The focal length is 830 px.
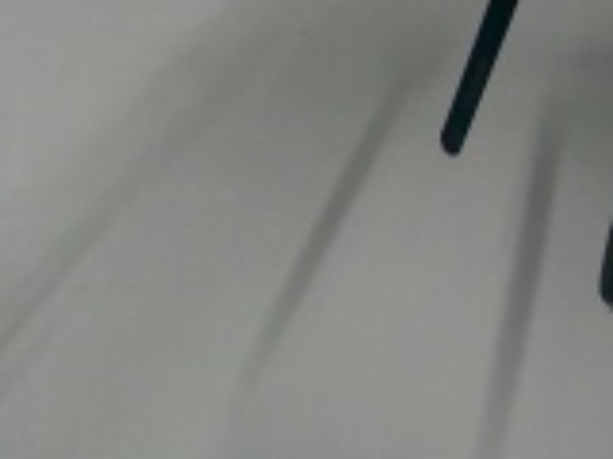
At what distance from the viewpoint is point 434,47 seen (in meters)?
0.376

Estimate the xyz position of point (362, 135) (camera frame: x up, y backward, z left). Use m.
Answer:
(0.036, -0.318, -0.020)

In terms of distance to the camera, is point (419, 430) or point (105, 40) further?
point (105, 40)

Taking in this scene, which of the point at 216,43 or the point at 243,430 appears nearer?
the point at 243,430

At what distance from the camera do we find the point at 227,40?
0.347 m

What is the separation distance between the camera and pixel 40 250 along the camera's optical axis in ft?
0.789

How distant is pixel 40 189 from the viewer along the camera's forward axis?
259mm

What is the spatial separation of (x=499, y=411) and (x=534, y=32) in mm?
227

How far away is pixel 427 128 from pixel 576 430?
13.3 centimetres

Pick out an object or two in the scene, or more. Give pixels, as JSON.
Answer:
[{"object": "held brush", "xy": [484, 78]}]

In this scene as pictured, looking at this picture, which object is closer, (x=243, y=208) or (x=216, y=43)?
(x=243, y=208)

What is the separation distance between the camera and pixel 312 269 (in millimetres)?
261

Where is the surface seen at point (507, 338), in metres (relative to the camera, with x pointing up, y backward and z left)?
(-0.032, -0.258, -0.058)

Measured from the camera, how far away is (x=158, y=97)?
0.308m

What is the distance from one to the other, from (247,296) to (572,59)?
222 millimetres

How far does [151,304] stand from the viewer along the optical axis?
0.774ft

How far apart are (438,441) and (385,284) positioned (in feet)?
0.180

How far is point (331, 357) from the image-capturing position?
0.238 m
